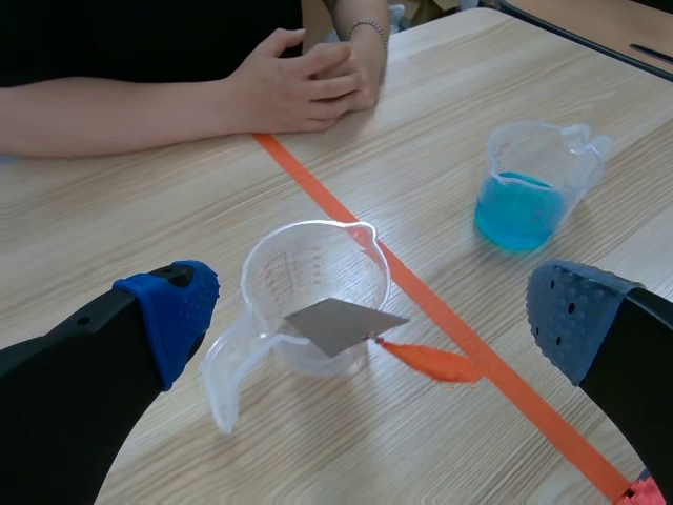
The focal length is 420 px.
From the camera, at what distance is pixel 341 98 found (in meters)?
0.489

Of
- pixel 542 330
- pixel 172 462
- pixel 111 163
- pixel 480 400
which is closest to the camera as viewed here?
pixel 542 330

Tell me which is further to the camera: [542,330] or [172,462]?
[172,462]

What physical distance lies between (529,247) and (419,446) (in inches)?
8.17

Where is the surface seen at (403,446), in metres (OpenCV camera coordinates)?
(0.043, 0.126, 0.279)

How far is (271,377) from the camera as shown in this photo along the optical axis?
0.310 meters

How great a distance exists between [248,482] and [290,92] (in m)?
0.388

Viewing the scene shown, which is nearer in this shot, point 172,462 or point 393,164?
point 172,462

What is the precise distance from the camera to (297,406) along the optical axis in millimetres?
296

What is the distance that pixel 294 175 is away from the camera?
45.2 cm

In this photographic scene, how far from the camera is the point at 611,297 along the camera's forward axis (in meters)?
0.082

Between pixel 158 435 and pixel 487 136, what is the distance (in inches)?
18.15

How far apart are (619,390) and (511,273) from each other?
0.996ft

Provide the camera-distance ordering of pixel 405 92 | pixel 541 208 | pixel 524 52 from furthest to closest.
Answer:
pixel 524 52 → pixel 405 92 → pixel 541 208

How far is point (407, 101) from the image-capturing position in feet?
1.782

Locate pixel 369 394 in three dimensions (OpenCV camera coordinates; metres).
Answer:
(0.022, 0.097, 0.302)

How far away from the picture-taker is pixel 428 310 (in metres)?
0.345

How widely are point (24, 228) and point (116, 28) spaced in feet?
0.831

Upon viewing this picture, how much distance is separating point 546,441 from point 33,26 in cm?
58.7

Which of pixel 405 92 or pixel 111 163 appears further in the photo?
pixel 405 92

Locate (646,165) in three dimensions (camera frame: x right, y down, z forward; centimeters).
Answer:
(34.8, -10.8, 46.4)

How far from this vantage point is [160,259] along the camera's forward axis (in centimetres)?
38.1

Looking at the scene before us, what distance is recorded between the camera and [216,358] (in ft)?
0.771
